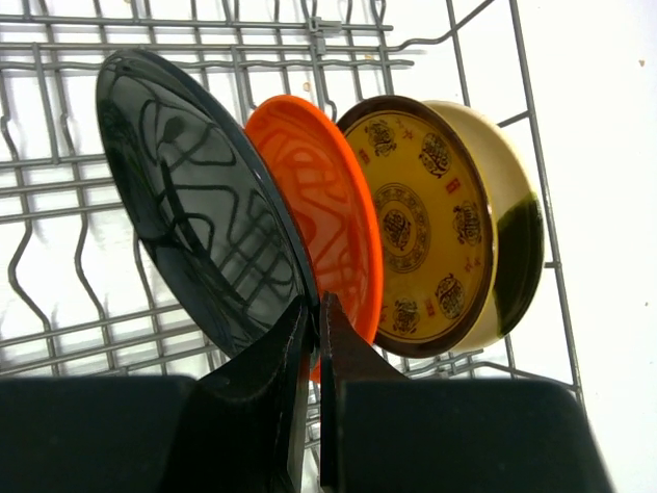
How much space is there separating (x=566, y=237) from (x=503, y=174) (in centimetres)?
24.6

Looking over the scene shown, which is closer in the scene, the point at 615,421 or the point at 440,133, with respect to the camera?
the point at 440,133

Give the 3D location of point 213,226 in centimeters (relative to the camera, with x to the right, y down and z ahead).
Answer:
(-5.0, -0.9, 18.0)

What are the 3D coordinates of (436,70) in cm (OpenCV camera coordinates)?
(9.1, -14.9, 34.5)

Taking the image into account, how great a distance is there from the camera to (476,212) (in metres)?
0.19

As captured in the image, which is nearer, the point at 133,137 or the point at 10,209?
the point at 133,137

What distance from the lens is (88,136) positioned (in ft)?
0.82

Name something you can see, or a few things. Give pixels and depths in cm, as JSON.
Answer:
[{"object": "brown-and-yellow plate", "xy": [423, 222], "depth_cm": 22.8}, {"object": "glossy black plate", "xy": [193, 206], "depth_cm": 18.1}, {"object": "orange-red plate", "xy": [340, 227], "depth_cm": 18.6}]

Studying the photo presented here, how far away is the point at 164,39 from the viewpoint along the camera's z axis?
0.27 meters

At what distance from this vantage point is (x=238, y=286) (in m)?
0.19

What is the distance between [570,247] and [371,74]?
249mm

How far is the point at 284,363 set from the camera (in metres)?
0.09

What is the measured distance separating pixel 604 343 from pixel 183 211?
41.5 cm

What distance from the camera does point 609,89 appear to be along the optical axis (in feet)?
1.38

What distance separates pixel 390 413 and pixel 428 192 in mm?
201

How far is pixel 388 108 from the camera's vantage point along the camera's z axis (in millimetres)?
222

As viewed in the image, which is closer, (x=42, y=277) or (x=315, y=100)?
(x=42, y=277)

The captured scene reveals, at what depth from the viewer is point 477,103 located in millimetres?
359
